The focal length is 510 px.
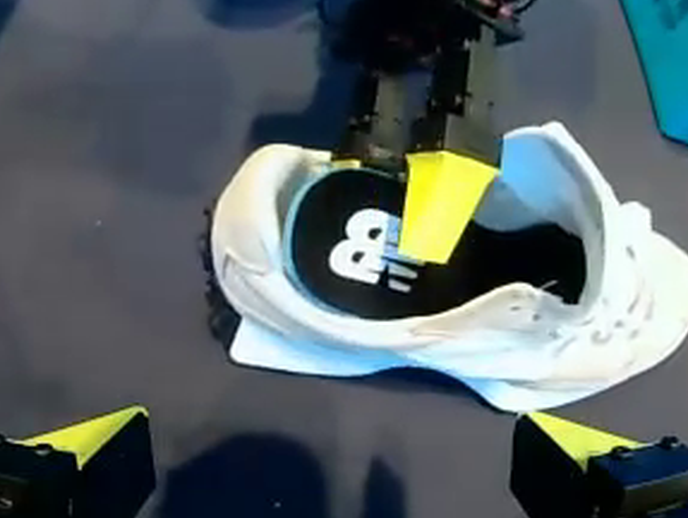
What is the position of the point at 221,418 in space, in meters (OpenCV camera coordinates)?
(-0.065, 0.087, 0.258)

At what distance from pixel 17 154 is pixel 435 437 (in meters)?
0.33

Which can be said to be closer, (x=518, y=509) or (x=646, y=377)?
(x=518, y=509)

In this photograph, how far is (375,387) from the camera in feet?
0.90

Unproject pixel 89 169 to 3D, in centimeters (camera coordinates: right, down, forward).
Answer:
(-16.5, -5.7, 29.5)

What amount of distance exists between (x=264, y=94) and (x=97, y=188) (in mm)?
128

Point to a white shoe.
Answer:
[590, 305]

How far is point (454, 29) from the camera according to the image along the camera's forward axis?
6.72 inches

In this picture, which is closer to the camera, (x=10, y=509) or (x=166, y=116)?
(x=10, y=509)

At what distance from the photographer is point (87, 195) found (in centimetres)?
28.9

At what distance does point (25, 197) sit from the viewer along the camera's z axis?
0.28 metres

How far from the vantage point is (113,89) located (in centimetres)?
31.6

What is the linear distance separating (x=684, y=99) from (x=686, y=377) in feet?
0.73

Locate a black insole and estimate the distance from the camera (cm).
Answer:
[348,243], 19.2 cm

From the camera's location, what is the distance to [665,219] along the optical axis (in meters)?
0.34

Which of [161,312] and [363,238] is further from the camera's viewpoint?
[161,312]

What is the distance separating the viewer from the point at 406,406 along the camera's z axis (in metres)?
0.27

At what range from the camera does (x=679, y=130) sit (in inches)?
13.89

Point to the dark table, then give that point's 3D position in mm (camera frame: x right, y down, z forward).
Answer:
(15, 197), at (-217, -38, 282)

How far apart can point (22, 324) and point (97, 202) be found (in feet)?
0.30
